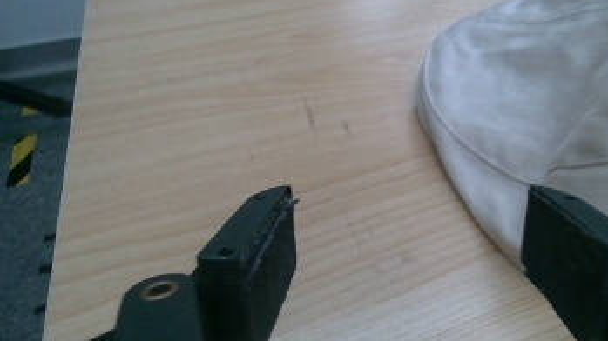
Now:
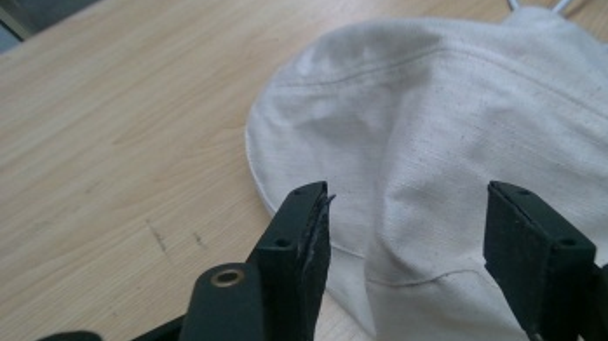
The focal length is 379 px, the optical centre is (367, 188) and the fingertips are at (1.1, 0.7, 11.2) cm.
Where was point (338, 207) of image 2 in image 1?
[510, 129]
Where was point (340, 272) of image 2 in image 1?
[490, 189]
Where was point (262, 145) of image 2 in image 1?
[444, 62]
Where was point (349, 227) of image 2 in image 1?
[517, 148]
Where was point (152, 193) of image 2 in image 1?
[314, 81]
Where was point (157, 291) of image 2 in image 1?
[296, 152]
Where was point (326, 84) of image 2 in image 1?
[531, 24]
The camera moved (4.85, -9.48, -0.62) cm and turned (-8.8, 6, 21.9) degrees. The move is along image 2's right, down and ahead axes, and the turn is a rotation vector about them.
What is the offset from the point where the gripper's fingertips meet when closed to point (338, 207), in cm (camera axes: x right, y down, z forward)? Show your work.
In image 1: (510, 129)
Lens distortion: small
Without the rotation = (510, 129) rotated by (8.8, -6, -21.9) degrees = (429, 28)
Disparity in y = 28 − 207 = -179 px
Pixels from centre = 28 − 188 = -160 px
Depth = (focal length × move down − pixels from centre × move ahead) / disparity = (379 × (-9.48) − (-160) × (-0.62)) / (-179) = (-3592.92 − 99.2) / (-179) = -3692.12 / (-179) = 20.6 cm
Right of the camera = (x − centre x) × depth / focal length = (338 − 367) × 20.6 / 379 = -1.6 cm
Down from the camera = (y − centre y) × depth / focal length = (207 − 188) × 20.6 / 379 = 1.0 cm
Offset = (right, down, depth) − fingertips = (-1.6, 1.0, 20.6) − (1.1, 0.7, 11.2) = (-2.7, 0.3, 9.4) cm
Between the fingers? no
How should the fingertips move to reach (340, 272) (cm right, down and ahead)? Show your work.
In image 1: (490, 189)
Lens distortion: small
Without the rotation = (490, 189) rotated by (8.8, -6, -21.9) degrees = (431, 94)
Disparity in y = 94 − 272 = -178 px
Pixels from centre = 94 − 188 = -94 px
Depth = (focal length × move down − pixels from centre × move ahead) / disparity = (379 × (-9.48) − (-94) × (-0.62)) / (-178) = (-3592.92 − 58.28) / (-178) = -3651.2 / (-178) = 20.5 cm
Right of the camera = (x − centre x) × depth / focal length = (340 − 367) × 20.5 / 379 = -1.5 cm
Down from the camera = (y − centre y) × depth / focal length = (272 − 188) × 20.5 / 379 = 4.5 cm
Offset = (right, down, depth) − fingertips = (-1.5, 4.5, 20.5) − (1.1, 0.7, 11.2) = (-2.6, 3.8, 9.3) cm
Between the fingers? no
